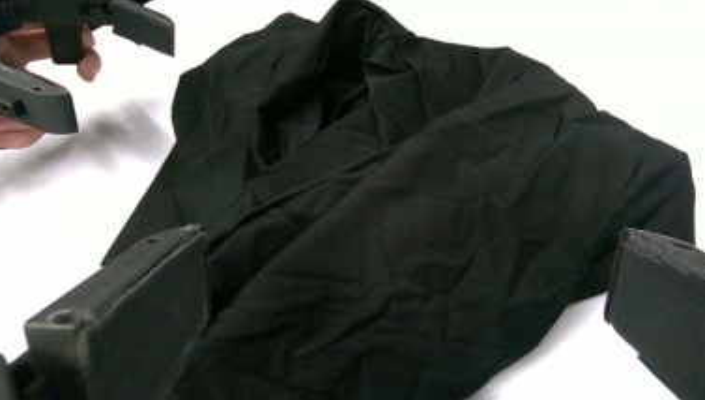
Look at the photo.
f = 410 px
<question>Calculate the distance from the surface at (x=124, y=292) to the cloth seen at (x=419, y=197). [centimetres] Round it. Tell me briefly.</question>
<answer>Roughly 12 centimetres in a straight line.</answer>
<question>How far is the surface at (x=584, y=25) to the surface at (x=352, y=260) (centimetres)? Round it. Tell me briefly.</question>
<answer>roughly 23 centimetres</answer>
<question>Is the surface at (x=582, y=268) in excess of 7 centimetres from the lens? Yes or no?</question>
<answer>Yes.</answer>
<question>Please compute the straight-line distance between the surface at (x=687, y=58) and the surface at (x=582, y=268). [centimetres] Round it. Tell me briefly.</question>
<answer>Somewhere around 16 centimetres.</answer>
